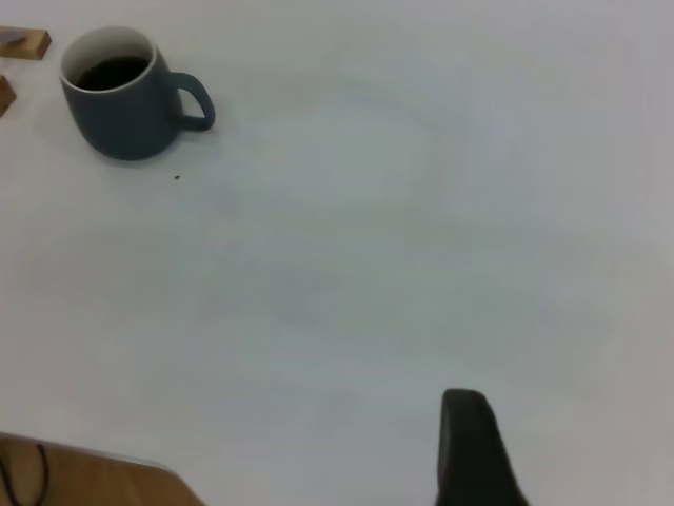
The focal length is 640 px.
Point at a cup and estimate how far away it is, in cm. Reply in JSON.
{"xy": [125, 99], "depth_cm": 53.8}
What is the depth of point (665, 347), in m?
0.502
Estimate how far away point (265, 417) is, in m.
0.476
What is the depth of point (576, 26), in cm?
68.6
